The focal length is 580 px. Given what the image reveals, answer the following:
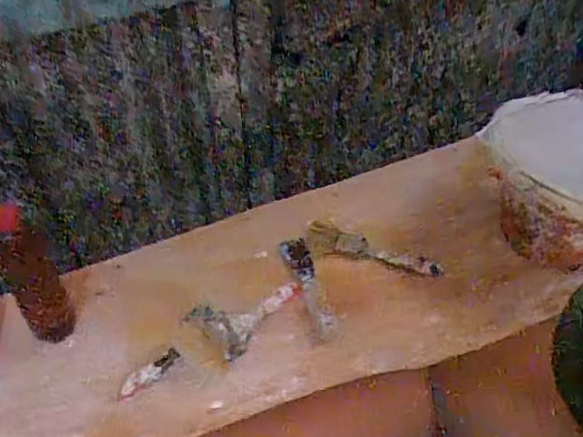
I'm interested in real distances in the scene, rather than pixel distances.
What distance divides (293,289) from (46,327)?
0.329 metres

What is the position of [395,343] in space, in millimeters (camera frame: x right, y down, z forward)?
(134, 161, 764)

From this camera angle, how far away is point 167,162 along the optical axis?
0.838 metres

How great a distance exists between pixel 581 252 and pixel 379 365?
29.9cm

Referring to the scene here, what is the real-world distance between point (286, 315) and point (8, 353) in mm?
356

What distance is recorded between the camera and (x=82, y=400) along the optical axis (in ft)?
2.293

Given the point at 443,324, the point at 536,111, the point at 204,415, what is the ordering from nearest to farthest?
the point at 204,415 → the point at 443,324 → the point at 536,111

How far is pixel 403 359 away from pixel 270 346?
6.78 inches

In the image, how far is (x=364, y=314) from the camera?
784mm

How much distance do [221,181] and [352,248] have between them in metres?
0.221

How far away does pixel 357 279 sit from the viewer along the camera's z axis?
0.822m

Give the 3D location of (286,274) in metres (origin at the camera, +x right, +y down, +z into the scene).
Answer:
(-0.007, 0.079, 0.826)

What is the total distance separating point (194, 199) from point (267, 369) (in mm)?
314

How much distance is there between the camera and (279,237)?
2.909 ft

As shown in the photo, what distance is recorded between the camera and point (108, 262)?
81.2 centimetres

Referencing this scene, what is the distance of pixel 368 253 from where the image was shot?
0.857 meters

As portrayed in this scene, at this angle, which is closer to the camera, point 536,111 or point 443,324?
point 443,324

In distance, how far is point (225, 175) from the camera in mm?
869

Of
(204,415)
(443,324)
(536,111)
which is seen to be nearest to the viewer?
(204,415)

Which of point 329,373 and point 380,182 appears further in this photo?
point 380,182

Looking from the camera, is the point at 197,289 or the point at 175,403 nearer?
the point at 175,403

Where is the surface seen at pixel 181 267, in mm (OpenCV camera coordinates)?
(-154, 68, 813)

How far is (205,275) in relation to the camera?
81.7 cm
